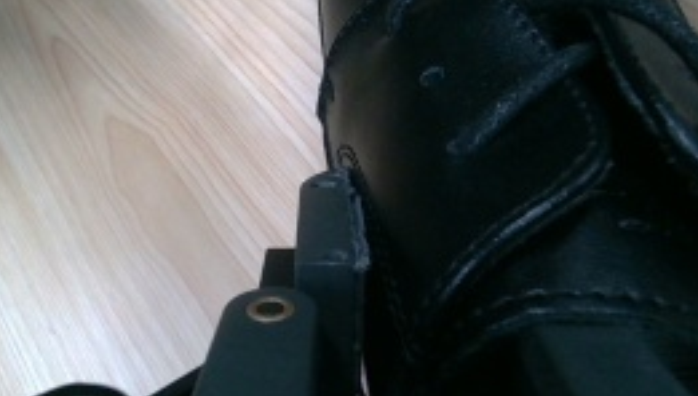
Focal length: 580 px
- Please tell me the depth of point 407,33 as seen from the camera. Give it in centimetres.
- About 10.4 cm.
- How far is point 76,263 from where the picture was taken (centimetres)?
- About 22.3 cm.
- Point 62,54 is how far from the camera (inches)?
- About 10.2 in.
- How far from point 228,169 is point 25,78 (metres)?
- About 0.121 m.
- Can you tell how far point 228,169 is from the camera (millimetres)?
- About 215 mm.
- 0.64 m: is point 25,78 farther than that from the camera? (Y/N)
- N.
